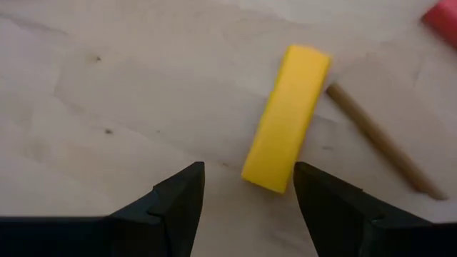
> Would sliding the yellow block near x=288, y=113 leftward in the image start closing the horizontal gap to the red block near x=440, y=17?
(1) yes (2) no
2
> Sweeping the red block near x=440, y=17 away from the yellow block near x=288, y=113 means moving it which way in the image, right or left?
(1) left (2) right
2
